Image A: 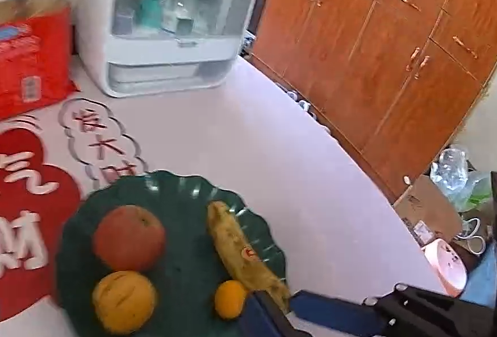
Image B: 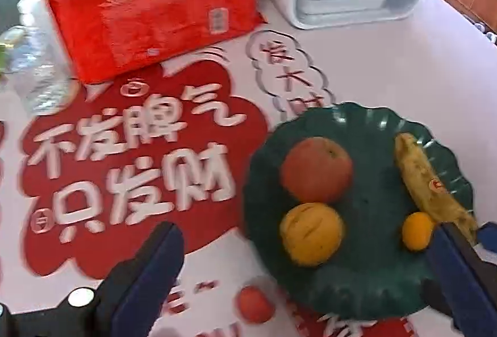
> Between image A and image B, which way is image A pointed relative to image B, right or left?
right
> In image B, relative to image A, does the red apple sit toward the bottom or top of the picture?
top
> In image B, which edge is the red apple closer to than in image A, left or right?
right
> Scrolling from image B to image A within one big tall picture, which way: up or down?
up
